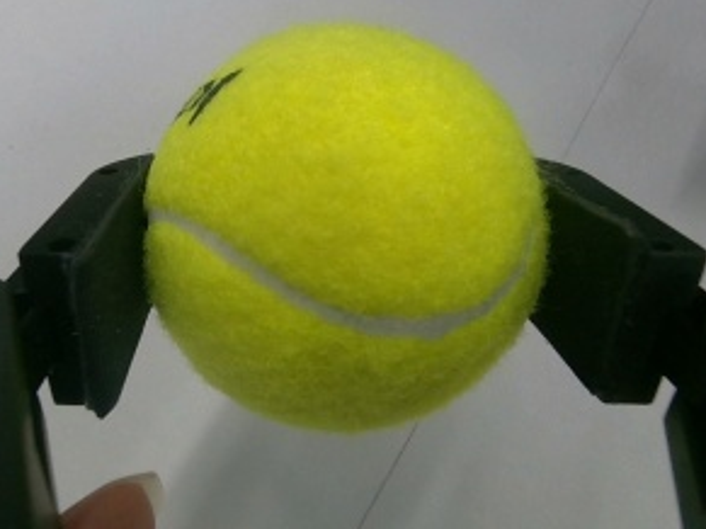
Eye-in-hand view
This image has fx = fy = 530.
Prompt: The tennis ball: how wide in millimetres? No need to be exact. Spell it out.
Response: Sixty-seven millimetres.

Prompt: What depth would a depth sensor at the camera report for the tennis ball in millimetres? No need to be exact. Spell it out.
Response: Seventy-three millimetres.

